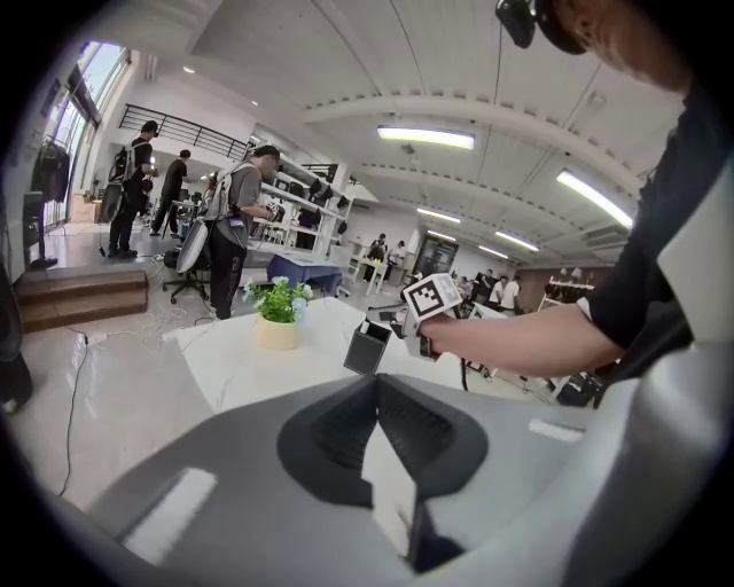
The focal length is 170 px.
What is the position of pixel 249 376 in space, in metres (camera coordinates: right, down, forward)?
(-0.256, 0.182, 0.302)

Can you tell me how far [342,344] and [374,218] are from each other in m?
5.185

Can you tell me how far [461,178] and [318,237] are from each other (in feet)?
10.361

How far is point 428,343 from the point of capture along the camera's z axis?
318 mm

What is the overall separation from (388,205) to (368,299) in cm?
317.2

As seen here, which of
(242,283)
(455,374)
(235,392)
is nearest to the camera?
(235,392)

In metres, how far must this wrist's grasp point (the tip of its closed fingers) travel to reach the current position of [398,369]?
0.444

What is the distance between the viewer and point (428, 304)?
0.947 ft

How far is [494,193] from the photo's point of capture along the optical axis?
2617mm

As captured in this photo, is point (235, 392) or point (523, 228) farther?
point (523, 228)

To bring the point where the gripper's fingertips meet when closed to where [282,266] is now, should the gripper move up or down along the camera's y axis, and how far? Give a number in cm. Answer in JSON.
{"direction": "up", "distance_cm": 35.6}

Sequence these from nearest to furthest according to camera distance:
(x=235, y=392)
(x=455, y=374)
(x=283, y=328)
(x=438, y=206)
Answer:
1. (x=235, y=392)
2. (x=283, y=328)
3. (x=455, y=374)
4. (x=438, y=206)

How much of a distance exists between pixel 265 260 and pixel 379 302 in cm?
233.3

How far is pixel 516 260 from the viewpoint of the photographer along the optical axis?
168.86 inches

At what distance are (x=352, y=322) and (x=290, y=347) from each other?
321 millimetres

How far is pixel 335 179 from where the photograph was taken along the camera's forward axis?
10.900 ft

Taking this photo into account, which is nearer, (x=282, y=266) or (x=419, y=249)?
(x=282, y=266)

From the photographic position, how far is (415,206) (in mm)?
4628

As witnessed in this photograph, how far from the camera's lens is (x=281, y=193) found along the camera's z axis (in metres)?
1.946

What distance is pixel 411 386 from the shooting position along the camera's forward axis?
3.31 inches

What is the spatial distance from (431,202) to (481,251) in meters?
2.110

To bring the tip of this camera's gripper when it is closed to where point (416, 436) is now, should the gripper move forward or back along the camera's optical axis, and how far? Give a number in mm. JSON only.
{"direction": "back", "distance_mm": 41}

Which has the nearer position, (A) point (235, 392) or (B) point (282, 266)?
(A) point (235, 392)

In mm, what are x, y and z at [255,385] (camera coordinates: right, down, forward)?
(-233, 192, 288)

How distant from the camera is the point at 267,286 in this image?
2.422 m

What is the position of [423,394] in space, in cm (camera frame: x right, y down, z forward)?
(2.6, 5.0, 7.4)

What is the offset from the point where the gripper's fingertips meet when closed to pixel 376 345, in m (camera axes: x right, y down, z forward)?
(0.009, 0.079, 0.299)
